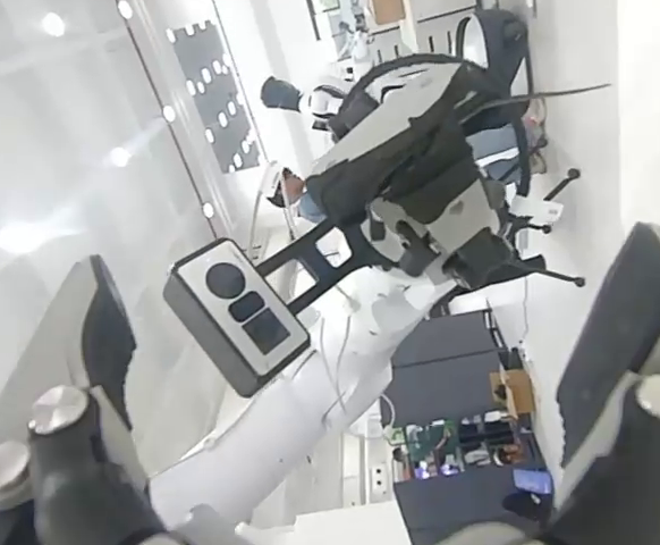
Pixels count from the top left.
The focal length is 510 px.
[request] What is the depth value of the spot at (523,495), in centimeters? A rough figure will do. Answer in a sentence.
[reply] Relative to the camera, the spot at (523,495) sits at a depth of 432 centimeters.
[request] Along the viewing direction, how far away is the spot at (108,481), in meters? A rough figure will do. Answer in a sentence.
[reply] From the viewpoint of this photo, the spot at (108,481) is 0.08 meters away.
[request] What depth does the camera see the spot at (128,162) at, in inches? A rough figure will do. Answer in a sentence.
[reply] The distance from the camera to the spot at (128,162) is 252 inches.
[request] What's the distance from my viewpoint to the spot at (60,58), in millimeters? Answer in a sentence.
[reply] In camera coordinates, the spot at (60,58) has a depth of 5625 millimeters.
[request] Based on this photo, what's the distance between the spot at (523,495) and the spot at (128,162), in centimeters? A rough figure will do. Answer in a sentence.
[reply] A straight line from the spot at (523,495) to the spot at (128,162) would be 568 centimeters long.
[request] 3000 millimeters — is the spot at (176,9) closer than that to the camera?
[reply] Nope
